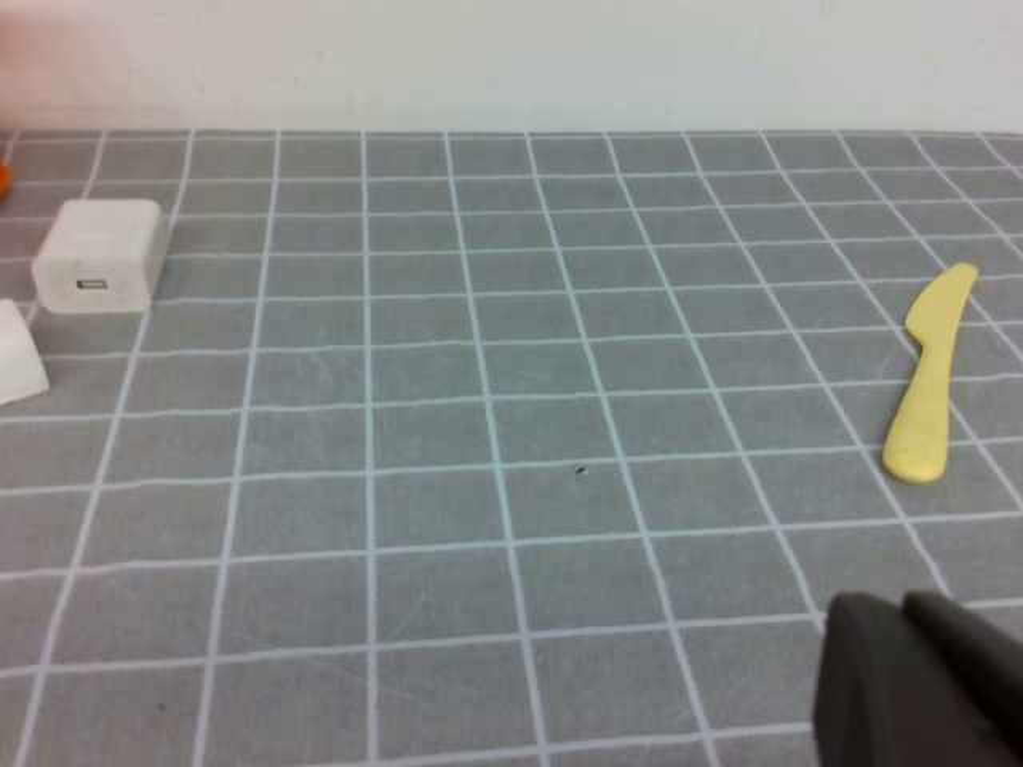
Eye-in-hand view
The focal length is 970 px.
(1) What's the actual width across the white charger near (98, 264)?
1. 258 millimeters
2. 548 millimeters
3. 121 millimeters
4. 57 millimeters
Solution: 4
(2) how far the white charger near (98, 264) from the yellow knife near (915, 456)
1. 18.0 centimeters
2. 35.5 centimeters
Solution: 2
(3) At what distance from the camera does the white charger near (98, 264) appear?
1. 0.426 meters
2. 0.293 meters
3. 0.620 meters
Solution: 1
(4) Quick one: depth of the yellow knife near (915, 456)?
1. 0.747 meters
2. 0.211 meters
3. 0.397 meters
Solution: 3
